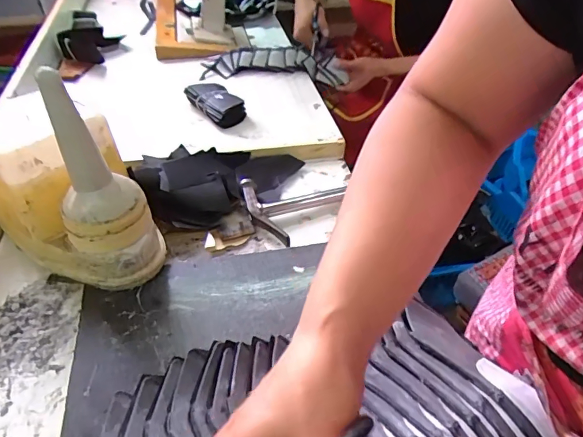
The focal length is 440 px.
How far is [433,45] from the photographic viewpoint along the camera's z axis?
0.315 meters

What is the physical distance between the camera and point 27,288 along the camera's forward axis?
0.586 meters

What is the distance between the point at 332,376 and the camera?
0.750ft

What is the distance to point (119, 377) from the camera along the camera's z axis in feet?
1.524

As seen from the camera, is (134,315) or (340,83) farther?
(340,83)

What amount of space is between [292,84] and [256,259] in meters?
0.617

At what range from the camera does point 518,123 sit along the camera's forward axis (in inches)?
11.95

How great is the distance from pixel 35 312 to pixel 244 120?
0.501 m

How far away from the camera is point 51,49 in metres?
1.171

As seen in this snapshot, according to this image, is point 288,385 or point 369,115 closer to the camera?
point 288,385

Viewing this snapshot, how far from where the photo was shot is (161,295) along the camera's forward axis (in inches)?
21.51

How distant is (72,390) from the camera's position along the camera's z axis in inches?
17.79

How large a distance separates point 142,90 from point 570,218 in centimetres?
121.8

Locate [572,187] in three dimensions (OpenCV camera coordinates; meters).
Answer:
(0.132, -0.014, 0.206)

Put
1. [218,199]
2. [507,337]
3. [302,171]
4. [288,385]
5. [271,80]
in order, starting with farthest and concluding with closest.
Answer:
[271,80]
[302,171]
[218,199]
[507,337]
[288,385]

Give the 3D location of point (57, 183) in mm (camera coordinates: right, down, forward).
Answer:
(-286, -42, 536)

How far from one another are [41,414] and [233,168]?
0.451m

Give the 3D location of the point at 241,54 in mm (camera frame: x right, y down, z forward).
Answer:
(-133, -433, 1157)

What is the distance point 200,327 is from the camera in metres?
0.509

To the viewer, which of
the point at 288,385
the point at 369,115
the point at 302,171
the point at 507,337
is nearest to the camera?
the point at 288,385

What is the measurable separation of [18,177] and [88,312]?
17.7 cm

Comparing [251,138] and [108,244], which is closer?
[108,244]

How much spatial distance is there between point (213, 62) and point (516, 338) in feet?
3.448
